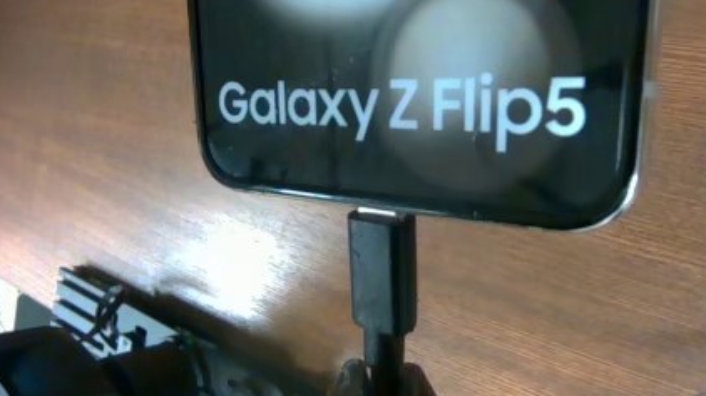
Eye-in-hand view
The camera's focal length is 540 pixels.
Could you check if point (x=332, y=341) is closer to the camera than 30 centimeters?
Nope
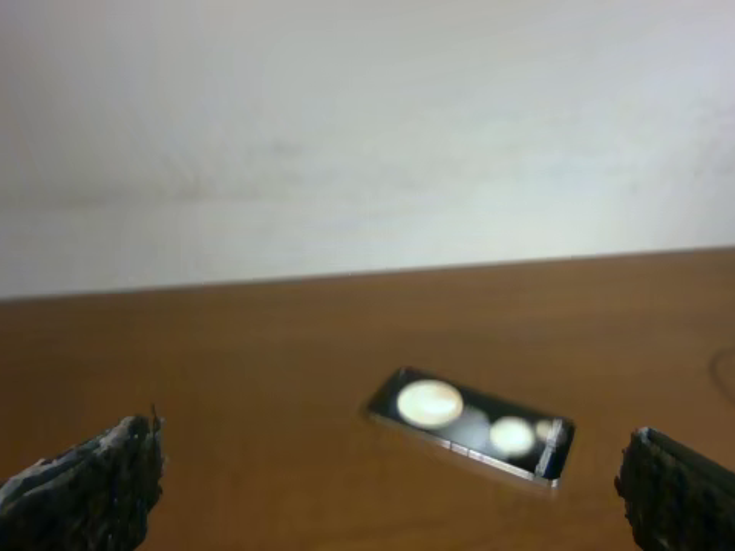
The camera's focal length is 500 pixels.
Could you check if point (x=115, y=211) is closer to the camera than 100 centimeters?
Yep
